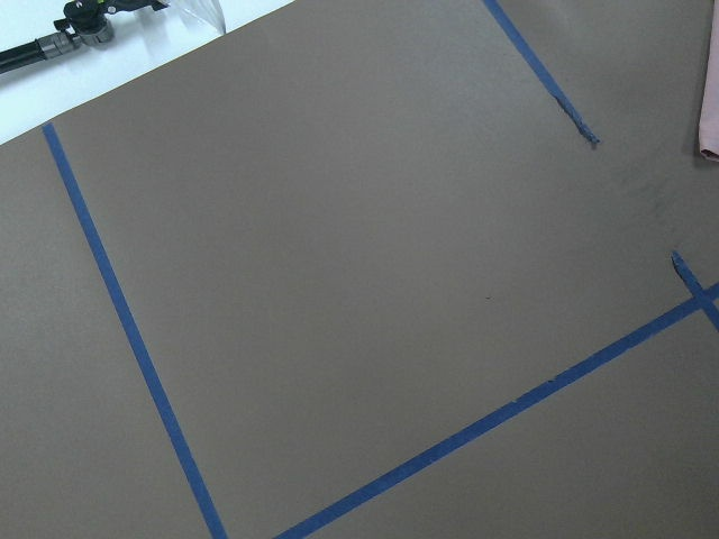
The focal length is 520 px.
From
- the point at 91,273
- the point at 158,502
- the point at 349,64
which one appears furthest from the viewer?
the point at 349,64

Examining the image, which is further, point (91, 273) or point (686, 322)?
point (91, 273)

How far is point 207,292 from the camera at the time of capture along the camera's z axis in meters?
0.42

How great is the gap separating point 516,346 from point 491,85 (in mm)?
224

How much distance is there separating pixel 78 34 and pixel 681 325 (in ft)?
2.08

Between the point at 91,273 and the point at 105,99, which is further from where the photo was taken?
the point at 105,99

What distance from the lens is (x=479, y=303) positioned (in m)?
0.41

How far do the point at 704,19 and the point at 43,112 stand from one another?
0.65 meters

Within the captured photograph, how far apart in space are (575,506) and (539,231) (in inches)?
8.10

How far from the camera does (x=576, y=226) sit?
0.42 meters

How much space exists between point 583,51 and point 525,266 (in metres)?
0.20

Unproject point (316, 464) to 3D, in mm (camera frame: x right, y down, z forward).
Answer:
(-32, 142, 386)

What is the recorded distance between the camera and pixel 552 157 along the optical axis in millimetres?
434

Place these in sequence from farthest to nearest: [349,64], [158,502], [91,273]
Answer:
[349,64] → [91,273] → [158,502]

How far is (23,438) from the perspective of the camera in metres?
0.40

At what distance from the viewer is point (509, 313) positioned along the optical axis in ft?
1.33

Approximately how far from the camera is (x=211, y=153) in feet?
1.47

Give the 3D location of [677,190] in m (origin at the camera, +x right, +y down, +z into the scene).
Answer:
(0.258, -0.067, 0.423)

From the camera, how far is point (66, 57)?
0.57 m

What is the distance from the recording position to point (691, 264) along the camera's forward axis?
0.41m

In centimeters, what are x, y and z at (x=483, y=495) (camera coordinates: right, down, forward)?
(8.9, 16.1, 37.6)

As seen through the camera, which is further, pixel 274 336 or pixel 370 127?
pixel 370 127

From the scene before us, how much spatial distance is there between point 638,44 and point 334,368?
1.261ft
